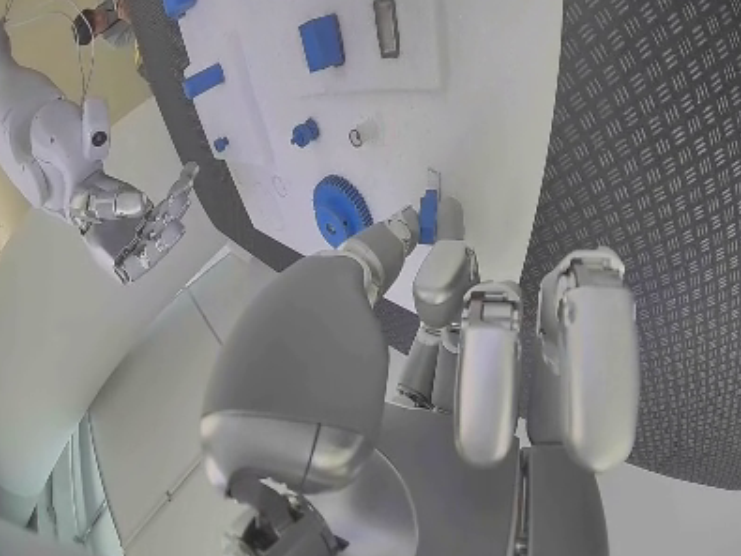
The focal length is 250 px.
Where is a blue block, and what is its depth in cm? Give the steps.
Location: (323, 42)
Endpoints: (317, 19), (328, 67)
Span in the image = √((328 - 317)² + (67 - 19)²) = 49 px
Physical span ≈ 2.2 cm
Depth = focal length · physical span / span in the image = 250 · 2.2 / 49 = 11.2 cm
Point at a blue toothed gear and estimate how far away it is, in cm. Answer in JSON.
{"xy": [342, 211], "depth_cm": 19.5}
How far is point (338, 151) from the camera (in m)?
0.179
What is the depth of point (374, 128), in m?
0.151
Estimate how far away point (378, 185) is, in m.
0.175
